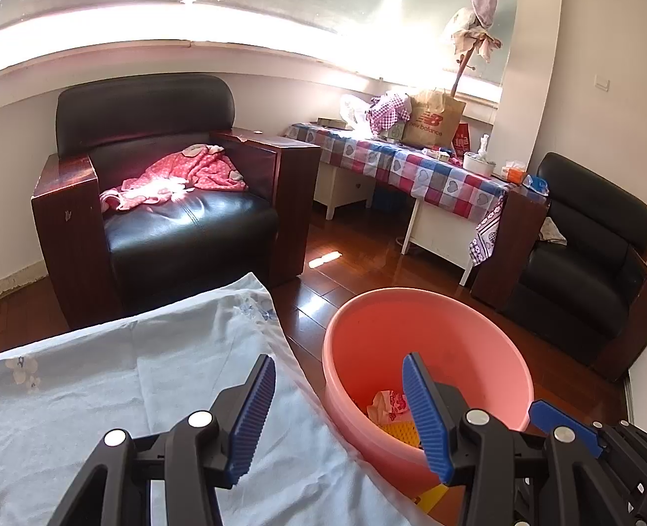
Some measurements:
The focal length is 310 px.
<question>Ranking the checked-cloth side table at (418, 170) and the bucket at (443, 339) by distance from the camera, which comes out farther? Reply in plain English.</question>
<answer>Probably the checked-cloth side table.</answer>
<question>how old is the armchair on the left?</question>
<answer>the photo can't show how old the armchair is.</answer>
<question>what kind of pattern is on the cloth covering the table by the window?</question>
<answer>a checked pattern</answer>
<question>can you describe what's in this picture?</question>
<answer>a room with two black armchairs with dark wooden arms, a cluttered cloth-covered table by the window, a pink bin with some trash in it, and black gripper jaws with blue pads in front of a pale cloth-covered surface.</answer>
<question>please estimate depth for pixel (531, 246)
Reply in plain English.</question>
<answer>It's 1027 mm away.</answer>
